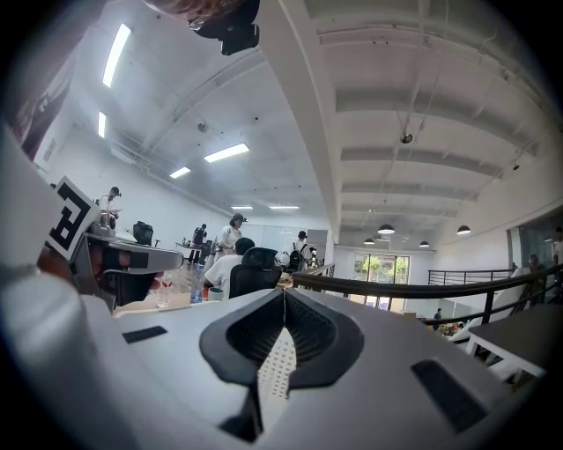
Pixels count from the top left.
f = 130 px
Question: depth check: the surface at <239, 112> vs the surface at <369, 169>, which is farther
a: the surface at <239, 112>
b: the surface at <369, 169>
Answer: b

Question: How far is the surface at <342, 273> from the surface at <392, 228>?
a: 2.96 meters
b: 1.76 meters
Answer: a

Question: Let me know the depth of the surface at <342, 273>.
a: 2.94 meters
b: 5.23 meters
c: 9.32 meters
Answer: b

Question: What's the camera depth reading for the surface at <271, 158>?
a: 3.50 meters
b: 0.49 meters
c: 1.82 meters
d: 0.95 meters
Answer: a

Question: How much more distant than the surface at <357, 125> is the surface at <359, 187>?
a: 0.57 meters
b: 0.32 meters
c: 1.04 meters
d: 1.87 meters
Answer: d

